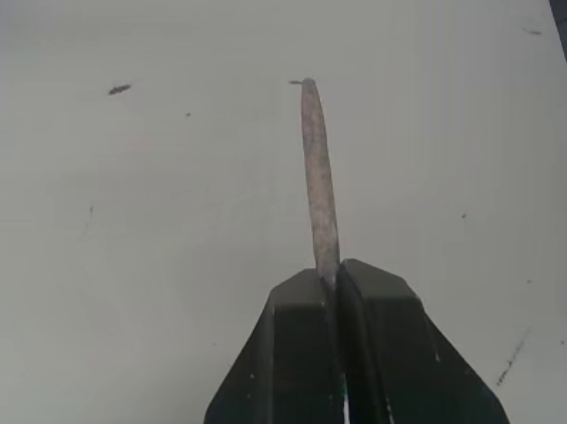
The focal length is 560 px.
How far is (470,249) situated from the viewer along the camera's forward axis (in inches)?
6.89

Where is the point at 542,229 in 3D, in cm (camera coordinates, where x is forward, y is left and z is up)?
(18.0, -8.3, -0.6)

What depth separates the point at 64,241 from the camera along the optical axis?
0.166 m

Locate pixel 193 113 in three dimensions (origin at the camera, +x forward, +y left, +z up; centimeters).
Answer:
(19.1, 3.0, 3.3)

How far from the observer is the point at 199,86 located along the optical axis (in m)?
0.196

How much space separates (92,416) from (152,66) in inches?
4.64

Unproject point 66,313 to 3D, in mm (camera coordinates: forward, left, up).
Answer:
(157, 61, -29)

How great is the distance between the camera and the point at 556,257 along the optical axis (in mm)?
176

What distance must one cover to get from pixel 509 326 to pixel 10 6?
20.5 cm

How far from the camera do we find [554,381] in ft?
0.517

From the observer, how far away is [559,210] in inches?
7.23

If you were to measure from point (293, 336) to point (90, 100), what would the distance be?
145 millimetres

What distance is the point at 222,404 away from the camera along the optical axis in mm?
70

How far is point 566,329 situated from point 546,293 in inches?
0.46

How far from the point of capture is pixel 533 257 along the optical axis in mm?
175

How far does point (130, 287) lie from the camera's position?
0.161 m
